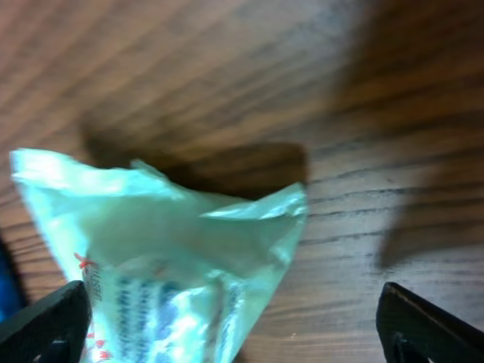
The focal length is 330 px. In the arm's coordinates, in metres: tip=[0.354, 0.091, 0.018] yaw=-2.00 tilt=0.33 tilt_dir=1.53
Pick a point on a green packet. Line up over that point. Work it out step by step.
Green packet: pixel (177, 252)
Going straight down, the gripper lands at: (231, 299)
Offset right in the picture ≈ -0.017 m
Offset up in the picture ≈ 0.012 m
Picture right, in the arm's axes = (cos(yaw), sin(yaw)) = (cos(-2.00), sin(-2.00)) = (-0.416, -0.909)
Picture up, in the arm's axes = (-sin(yaw), cos(yaw)) = (0.909, -0.416)
Move = offset right · picture right + offset up · picture up = -0.017 · (-0.416, -0.909) + 0.012 · (0.909, -0.416) = (0.018, 0.010) m
Target = tip + move = (0.354, 0.091) + (0.018, 0.010) = (0.372, 0.101) m
Length of the move = √(0.018² + 0.010²) = 0.021 m
Lined up already (within 0.02 m)? 0.021 ≥ 0.02, so no
